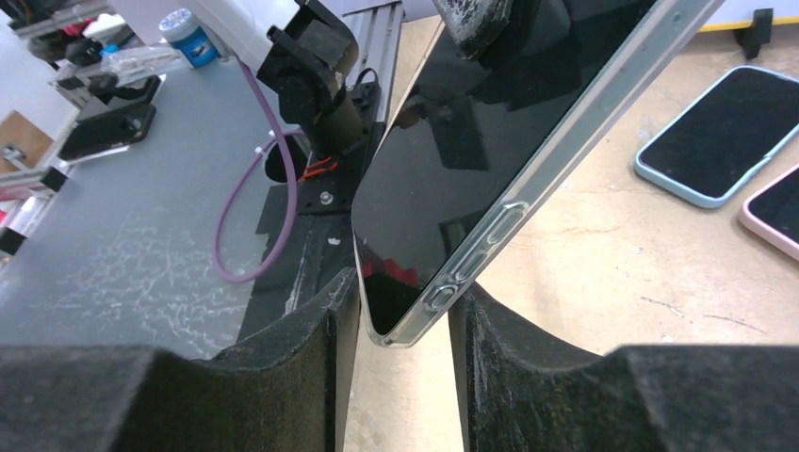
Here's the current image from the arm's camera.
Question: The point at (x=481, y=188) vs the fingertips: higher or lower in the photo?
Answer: Higher.

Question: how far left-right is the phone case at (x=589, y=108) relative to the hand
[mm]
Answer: Right by 35mm.

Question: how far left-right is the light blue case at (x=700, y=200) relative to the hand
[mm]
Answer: Right by 229mm.

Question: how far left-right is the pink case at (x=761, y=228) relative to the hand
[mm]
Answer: Right by 253mm.

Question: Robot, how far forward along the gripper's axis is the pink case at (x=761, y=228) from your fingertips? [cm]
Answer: ~10.0cm.

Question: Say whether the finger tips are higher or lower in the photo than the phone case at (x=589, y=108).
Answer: Lower.

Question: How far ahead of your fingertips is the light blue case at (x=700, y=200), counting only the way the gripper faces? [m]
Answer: ~0.134m.

